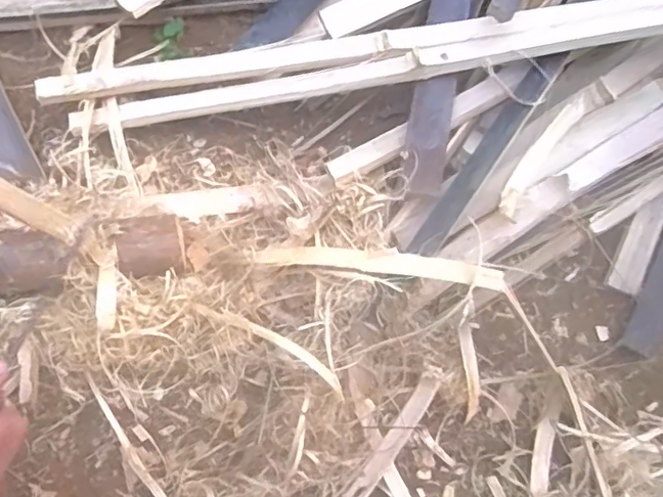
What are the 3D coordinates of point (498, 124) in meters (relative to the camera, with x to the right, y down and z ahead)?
(0.185, -0.138, 0.680)

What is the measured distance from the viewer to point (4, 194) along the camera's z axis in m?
0.50

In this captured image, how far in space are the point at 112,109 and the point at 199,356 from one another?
0.31 metres

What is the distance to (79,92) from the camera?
0.69 m

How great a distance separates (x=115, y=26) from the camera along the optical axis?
73.7cm

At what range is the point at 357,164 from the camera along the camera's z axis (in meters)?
0.68

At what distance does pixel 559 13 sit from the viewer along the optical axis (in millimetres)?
693

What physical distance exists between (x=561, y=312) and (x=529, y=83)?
0.26 metres

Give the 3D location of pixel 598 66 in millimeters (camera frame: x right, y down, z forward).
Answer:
(322, -220, 752)

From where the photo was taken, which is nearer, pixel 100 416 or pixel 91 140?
pixel 100 416

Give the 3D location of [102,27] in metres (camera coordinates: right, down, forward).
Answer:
(-0.294, -0.285, 0.758)

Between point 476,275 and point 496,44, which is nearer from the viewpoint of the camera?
point 476,275

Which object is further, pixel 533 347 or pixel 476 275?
pixel 533 347

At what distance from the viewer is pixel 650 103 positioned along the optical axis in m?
0.73

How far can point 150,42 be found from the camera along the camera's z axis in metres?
0.76

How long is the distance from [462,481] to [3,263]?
0.53 meters

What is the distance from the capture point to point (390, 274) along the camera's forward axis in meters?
0.61

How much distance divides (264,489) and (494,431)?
25.3 centimetres

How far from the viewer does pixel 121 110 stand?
0.70m

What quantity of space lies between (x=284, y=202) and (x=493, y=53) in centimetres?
28.7

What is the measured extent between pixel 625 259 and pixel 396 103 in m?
0.32
